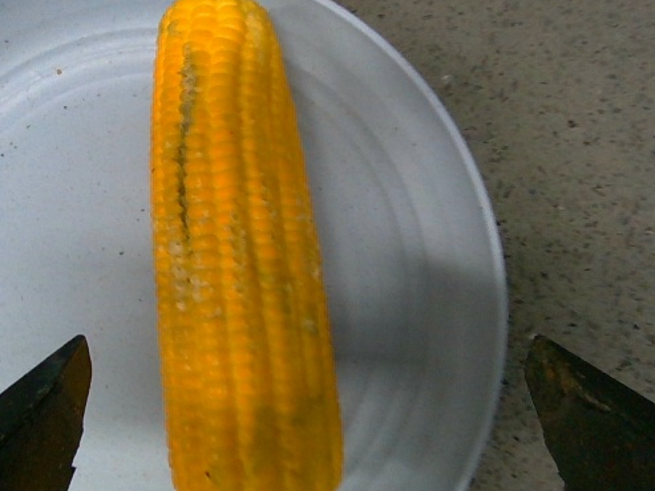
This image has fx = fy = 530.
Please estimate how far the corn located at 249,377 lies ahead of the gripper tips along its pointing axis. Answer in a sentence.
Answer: The forward offset of the corn located at 249,377 from the gripper's fingertips along the approach axis is 1.8 centimeters.
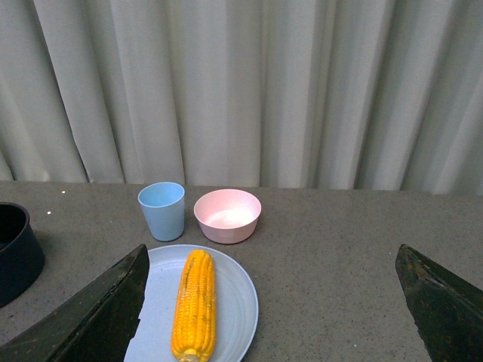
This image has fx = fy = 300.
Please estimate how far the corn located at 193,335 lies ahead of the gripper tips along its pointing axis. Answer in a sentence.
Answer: The forward offset of the corn located at 193,335 from the gripper's fingertips along the approach axis is 12.1 centimeters.
